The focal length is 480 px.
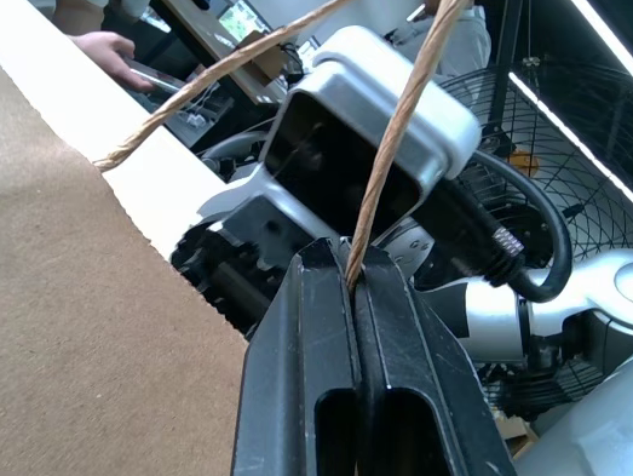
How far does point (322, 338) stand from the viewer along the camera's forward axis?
0.07 metres

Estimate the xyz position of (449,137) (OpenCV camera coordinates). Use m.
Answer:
(0.036, -0.028, 0.131)

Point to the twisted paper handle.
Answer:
(393, 144)

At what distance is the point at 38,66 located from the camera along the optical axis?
0.44m

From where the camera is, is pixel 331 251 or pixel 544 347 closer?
pixel 331 251

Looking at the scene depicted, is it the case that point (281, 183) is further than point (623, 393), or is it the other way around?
point (623, 393)

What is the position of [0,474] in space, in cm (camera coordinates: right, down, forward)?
(-8.3, 6.3, 12.2)

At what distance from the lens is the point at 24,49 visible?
443mm

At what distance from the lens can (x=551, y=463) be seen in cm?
26.6

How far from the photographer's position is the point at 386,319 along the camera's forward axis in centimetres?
7.0

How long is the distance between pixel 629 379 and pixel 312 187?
0.22 metres

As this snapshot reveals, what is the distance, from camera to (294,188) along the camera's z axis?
0.530 ft

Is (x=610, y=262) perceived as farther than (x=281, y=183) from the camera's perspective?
Yes

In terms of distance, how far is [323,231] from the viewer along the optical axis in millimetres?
164

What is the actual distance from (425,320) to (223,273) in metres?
0.10

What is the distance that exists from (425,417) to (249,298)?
107mm

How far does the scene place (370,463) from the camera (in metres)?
0.06

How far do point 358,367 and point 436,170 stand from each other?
8.2cm
